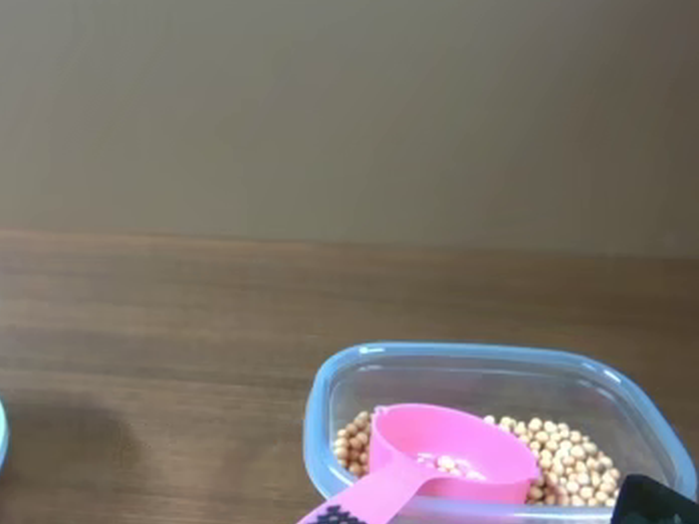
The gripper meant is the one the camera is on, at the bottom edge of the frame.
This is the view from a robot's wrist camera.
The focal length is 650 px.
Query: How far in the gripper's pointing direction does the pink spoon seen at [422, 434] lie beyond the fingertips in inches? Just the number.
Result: 7.4
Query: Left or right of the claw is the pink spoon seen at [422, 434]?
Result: right
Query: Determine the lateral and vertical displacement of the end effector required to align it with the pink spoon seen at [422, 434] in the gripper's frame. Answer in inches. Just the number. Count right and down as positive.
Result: [2.4, 5.5]
